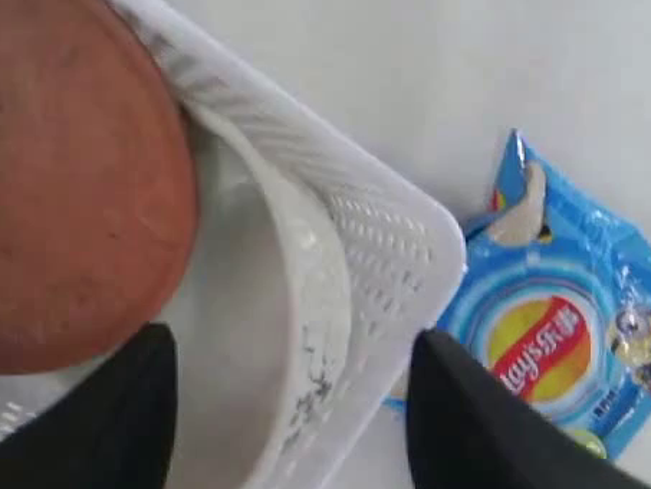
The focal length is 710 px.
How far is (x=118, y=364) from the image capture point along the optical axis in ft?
0.32

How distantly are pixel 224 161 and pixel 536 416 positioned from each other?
0.616ft

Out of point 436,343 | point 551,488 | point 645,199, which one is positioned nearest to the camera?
point 551,488

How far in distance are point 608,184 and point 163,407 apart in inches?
10.05

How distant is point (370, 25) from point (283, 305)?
113mm

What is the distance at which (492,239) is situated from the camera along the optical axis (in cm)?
27.1

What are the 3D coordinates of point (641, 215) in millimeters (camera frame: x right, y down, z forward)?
(136, -13, 319)

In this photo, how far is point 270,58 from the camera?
259mm

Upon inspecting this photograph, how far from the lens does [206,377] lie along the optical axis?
0.28 meters

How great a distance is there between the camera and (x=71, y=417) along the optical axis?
0.08 metres

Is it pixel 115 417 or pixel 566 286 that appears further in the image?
pixel 566 286

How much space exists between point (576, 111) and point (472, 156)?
49mm

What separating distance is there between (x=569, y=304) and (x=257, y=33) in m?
0.15

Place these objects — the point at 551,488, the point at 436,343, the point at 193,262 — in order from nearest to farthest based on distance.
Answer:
the point at 551,488 → the point at 436,343 → the point at 193,262

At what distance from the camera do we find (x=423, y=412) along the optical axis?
111 mm

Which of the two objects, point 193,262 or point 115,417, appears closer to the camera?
point 115,417

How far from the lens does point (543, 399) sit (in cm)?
28.2

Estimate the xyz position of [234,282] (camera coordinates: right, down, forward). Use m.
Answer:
(-0.035, 0.015, 0.273)

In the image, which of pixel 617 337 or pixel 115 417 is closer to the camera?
pixel 115 417

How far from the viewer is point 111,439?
8.1 cm

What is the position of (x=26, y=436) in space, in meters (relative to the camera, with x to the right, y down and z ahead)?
(-0.033, 0.021, 0.079)

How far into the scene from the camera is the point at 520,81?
11.41 inches

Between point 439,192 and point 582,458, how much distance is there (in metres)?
0.21
